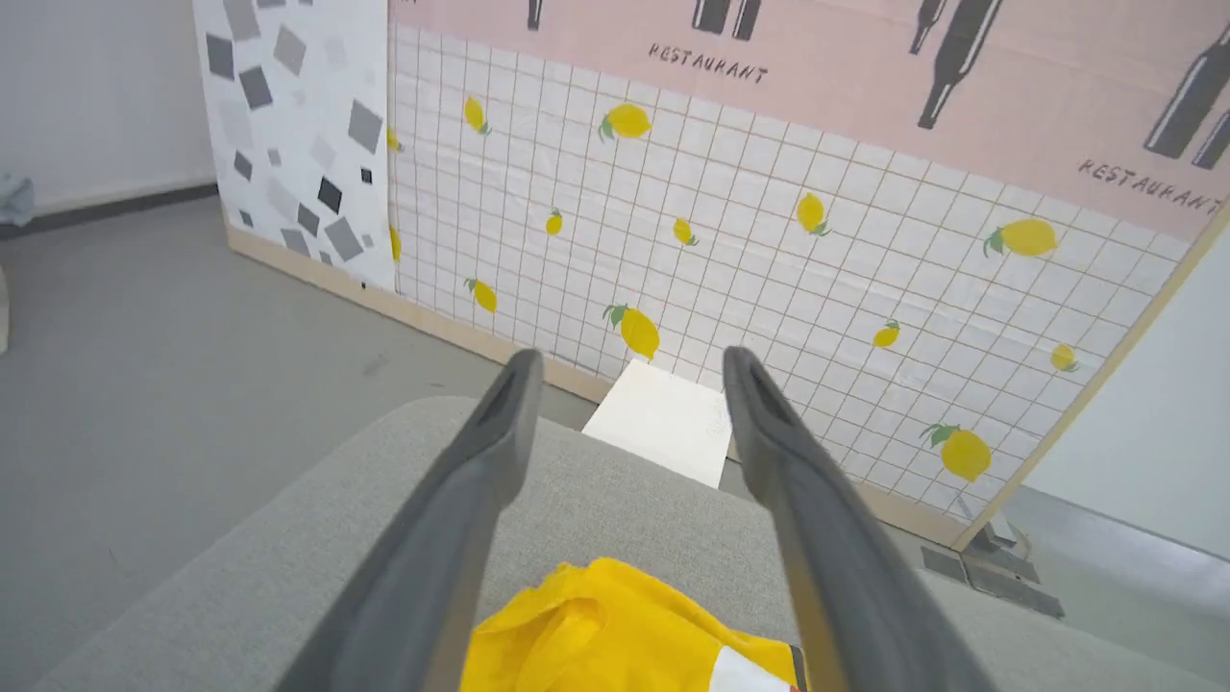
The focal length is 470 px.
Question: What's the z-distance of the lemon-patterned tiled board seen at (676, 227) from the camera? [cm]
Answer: 77cm

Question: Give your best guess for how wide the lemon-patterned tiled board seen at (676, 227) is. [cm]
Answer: 45cm

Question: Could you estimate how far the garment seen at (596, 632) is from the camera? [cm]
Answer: 23cm

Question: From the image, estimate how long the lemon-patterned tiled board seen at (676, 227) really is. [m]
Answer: 1.18m

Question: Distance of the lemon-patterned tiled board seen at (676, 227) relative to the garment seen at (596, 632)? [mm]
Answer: 635mm

